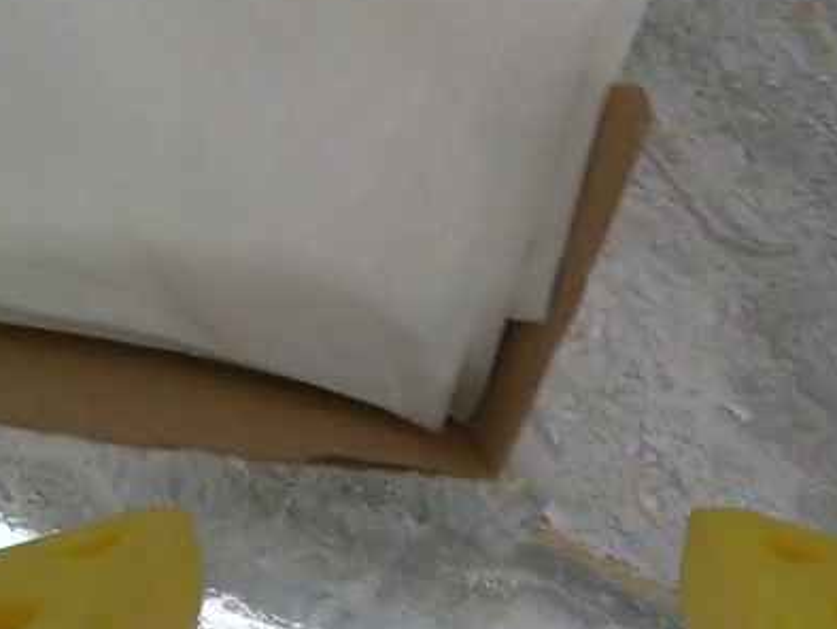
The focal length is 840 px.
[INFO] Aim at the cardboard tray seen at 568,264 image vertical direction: up
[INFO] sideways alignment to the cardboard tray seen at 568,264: right 19mm
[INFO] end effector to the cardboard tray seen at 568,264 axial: 40mm
